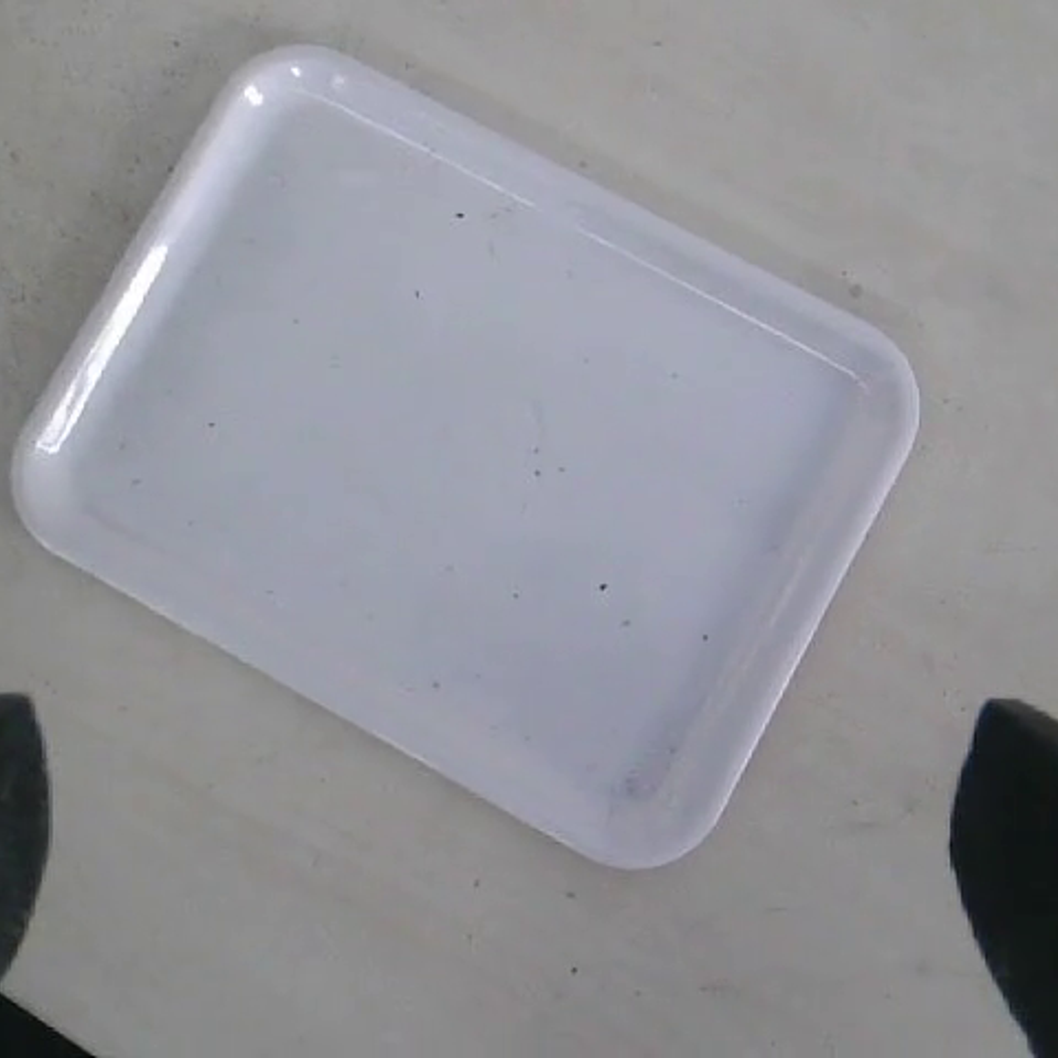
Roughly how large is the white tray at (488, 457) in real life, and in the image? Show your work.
Actual size: about 26.6 cm
Edges: (124, 261), (809, 635)
Size in the image = sqrt((809 - 124)^2 + (635 - 261)^2) = 780 px
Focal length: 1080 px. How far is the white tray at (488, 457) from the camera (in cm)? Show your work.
Depth = focal length * actual size / size in the image = 1080 * 26.6 / 780 = 36.8 cm
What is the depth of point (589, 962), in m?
0.353
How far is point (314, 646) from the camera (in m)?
0.366
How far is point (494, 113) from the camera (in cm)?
38.5
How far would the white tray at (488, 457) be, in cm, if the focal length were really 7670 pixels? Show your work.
Depth = focal length * actual size / size in the image = 7670 * 26.6 / 780 = 261.6 cm
